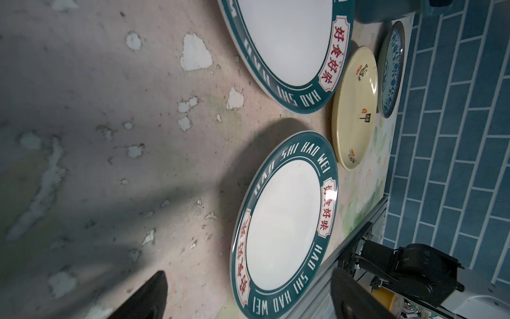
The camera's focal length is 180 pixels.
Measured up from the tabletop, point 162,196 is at zero millimetres.
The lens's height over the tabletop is one hundred seven millimetres.
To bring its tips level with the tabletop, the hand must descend forty-seven millimetres.
